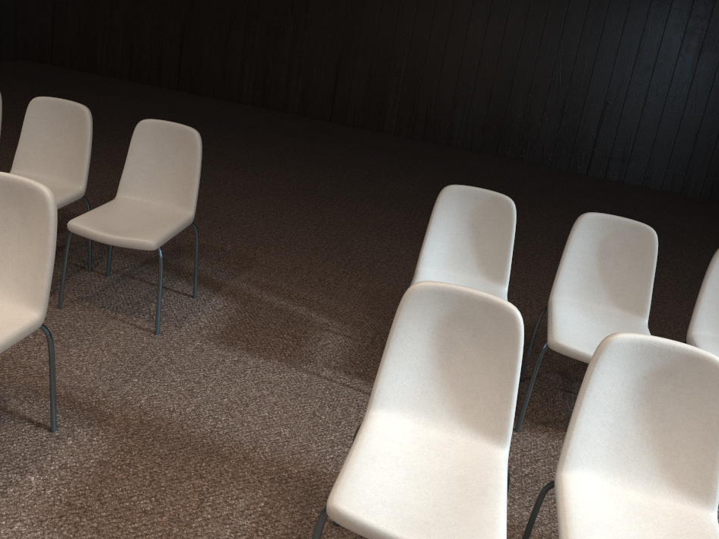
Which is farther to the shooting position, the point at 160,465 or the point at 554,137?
the point at 554,137

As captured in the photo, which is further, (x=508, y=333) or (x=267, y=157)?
(x=267, y=157)

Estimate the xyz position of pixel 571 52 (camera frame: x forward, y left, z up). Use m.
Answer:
(7.40, -2.45, 2.48)

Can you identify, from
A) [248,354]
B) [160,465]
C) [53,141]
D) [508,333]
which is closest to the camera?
[508,333]

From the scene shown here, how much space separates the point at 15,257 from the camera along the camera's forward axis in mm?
2353

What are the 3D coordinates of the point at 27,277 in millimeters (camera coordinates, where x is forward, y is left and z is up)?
(2337, 1149, -27)

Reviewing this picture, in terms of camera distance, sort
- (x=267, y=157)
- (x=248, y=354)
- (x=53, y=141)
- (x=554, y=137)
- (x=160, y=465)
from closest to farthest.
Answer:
(x=160, y=465) < (x=248, y=354) < (x=53, y=141) < (x=267, y=157) < (x=554, y=137)

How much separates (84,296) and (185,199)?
0.70 meters

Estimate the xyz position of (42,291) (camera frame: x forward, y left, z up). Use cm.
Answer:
(230, 107, -7)

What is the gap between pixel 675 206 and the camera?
714cm

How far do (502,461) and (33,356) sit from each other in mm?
2000

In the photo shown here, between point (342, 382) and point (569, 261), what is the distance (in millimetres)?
1174

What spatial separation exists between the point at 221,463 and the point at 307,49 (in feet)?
21.4

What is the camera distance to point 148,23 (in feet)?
27.5

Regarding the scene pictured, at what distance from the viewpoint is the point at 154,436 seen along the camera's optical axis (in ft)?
8.51

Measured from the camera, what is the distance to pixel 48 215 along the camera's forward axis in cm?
224

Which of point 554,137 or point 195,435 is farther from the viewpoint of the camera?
point 554,137

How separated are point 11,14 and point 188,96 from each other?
106 inches

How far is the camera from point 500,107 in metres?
7.80

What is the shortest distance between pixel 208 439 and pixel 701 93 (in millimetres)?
6892

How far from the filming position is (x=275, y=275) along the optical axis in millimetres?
3996

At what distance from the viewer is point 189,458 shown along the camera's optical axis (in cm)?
253

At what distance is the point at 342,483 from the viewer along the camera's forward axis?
6.02 ft
